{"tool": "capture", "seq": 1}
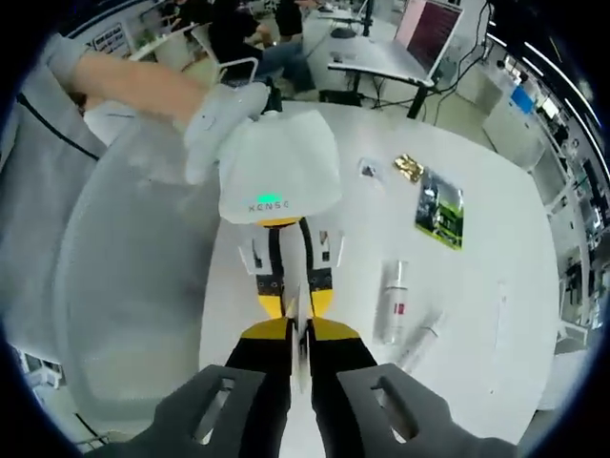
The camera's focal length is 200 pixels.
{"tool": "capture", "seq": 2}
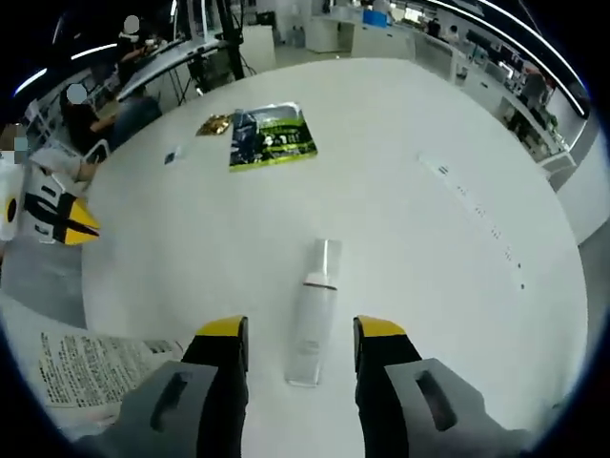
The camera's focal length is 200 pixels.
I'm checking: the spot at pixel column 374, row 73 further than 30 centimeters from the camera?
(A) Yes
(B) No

A

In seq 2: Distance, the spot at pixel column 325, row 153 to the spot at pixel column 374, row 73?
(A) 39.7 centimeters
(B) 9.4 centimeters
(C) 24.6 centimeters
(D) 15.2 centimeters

A

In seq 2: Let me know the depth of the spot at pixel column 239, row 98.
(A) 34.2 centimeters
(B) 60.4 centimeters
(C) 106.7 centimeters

A

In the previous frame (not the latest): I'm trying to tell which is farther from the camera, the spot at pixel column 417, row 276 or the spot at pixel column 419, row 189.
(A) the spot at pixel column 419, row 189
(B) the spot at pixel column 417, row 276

A

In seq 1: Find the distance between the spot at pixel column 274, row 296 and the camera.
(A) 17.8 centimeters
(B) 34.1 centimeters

A

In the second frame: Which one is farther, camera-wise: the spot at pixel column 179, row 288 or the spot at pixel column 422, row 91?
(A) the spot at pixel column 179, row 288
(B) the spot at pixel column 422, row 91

B

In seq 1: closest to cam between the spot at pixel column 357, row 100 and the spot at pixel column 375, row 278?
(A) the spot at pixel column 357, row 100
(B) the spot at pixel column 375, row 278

B

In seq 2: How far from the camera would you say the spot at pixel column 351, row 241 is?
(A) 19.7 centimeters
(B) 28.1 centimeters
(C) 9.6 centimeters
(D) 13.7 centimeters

A

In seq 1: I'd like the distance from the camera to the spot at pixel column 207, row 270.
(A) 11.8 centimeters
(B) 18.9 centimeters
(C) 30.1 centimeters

C

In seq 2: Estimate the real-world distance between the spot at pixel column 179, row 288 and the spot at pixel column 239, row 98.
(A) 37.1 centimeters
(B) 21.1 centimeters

A

